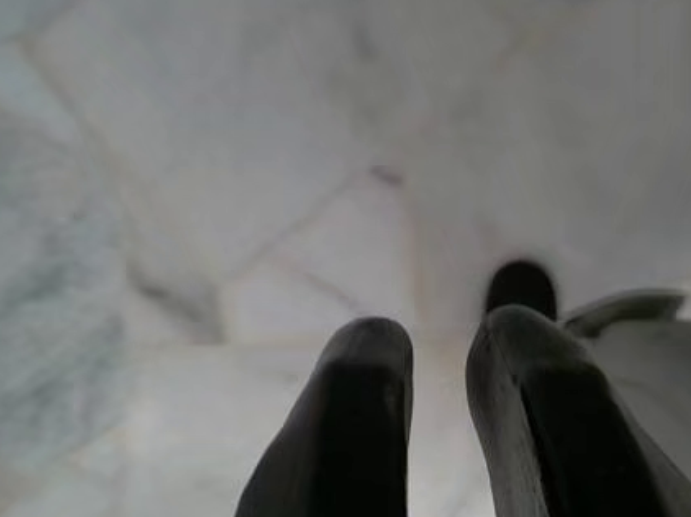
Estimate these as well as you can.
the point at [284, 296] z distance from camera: 0.665 m
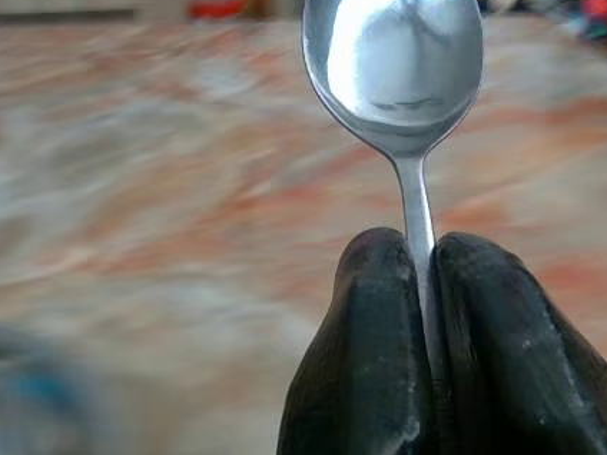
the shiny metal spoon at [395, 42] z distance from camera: 0.126 m
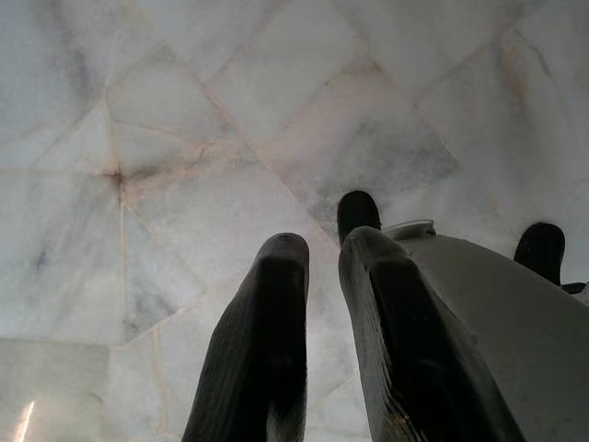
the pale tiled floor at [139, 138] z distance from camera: 0.665 m
